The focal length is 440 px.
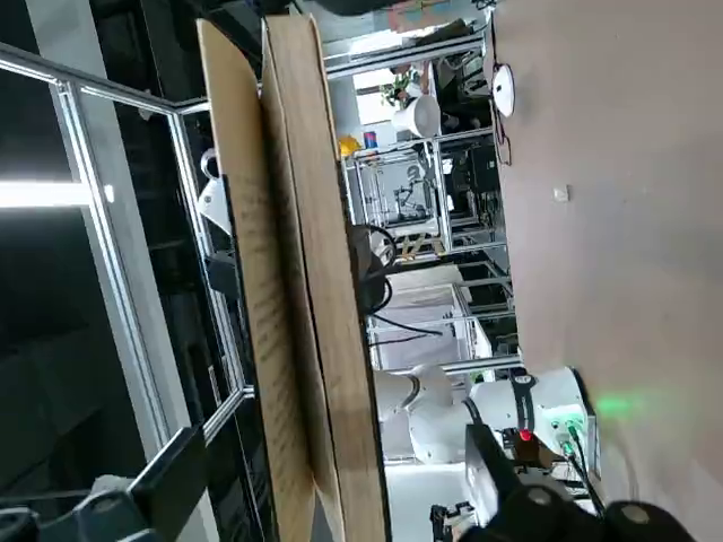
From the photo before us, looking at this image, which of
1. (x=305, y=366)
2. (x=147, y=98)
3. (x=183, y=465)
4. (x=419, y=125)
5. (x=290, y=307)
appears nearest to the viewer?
(x=183, y=465)

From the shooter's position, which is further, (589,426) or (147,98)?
(147,98)

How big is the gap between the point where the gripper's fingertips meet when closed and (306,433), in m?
0.099

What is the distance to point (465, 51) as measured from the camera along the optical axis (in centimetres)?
151.9

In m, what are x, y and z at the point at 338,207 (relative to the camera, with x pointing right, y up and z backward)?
(-0.011, 0.029, -0.190)

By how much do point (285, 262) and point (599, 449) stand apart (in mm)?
971

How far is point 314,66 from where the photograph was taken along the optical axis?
186mm

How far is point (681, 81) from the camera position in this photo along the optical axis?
1.597ft

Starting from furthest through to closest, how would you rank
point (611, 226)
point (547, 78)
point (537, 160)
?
point (537, 160) → point (547, 78) → point (611, 226)

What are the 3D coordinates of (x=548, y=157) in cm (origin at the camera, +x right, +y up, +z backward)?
(42.4, 26.4, -99.6)

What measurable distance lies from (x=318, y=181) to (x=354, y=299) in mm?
54

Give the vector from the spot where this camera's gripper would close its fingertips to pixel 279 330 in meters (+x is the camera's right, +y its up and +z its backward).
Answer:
(-0.035, 0.025, -0.071)

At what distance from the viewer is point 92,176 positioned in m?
1.139

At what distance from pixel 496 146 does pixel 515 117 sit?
31.8 centimetres

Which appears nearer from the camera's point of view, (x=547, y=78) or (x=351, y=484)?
(x=351, y=484)

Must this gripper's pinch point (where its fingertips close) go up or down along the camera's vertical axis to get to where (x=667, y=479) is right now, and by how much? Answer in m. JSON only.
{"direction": "down", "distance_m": 0.257}

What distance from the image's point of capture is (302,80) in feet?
0.615

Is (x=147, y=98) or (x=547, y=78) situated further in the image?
(x=147, y=98)

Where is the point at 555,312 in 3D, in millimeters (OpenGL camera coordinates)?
(498, -102, -1129)

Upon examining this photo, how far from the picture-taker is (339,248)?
0.627ft

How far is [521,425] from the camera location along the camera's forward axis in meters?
0.992

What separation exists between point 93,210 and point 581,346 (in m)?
1.257

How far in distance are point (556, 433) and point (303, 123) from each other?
0.996 metres

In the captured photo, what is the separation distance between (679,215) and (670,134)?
0.097m

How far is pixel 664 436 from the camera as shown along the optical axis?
0.639 meters

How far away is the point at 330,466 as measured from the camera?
0.664ft

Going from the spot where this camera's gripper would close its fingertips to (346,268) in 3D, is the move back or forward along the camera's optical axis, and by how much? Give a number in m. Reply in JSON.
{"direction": "forward", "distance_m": 0.035}
